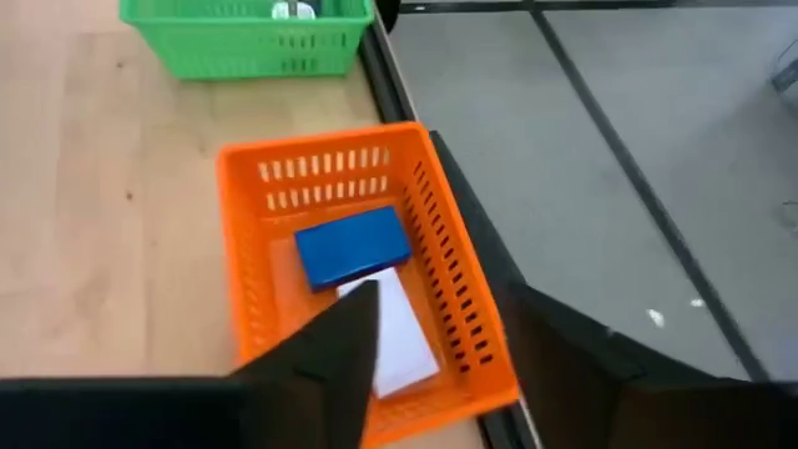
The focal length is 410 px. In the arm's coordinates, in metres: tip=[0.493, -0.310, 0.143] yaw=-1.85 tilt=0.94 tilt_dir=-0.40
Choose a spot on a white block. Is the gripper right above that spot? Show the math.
White block: pixel (405, 366)
Where the gripper would land: (392, 383)
Offset right in the picture ≈ 0.007 m
Offset up in the picture ≈ 0.009 m
Picture right, in the arm's axes = (cos(yaw), sin(yaw)) = (cos(-1.85), sin(-1.85)) = (-0.276, -0.961)
Picture up, in the arm's axes = (-sin(yaw), cos(yaw)) = (0.961, -0.276)
Move = offset right * picture right + offset up * picture up = 0.007 * (-0.276, -0.961) + 0.009 * (0.961, -0.276) = (0.007, -0.009) m
Target = tip + move = (0.493, -0.310) + (0.007, -0.009) = (0.500, -0.319) m
Length of the move = sqrt(0.007^2 + (-0.009)^2) = 0.011 m
Lined up (within 0.02 m)? 0.011 < 0.02, so yes
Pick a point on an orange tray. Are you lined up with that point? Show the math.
Orange tray: pixel (303, 181)
Where the gripper would land: (392, 383)
Offset right in the picture ≈ -0.053 m
Offset up in the picture ≈ 0.099 m
Picture right, in the arm's axes = (cos(yaw), sin(yaw)) = (cos(-1.85), sin(-1.85)) = (-0.276, -0.961)
Picture up, in the arm's axes = (-sin(yaw), cos(yaw)) = (0.961, -0.276)
Move = offset right * picture right + offset up * picture up = -0.053 * (-0.276, -0.961) + 0.099 * (0.961, -0.276) = (0.110, 0.024) m
Target = tip + move = (0.493, -0.310) + (0.110, 0.024) = (0.603, -0.286) m
Length of the move = sqrt(0.110^2 + 0.024^2) = 0.113 m
Lined up (within 0.02 m)? 0.113 >= 0.02, so no
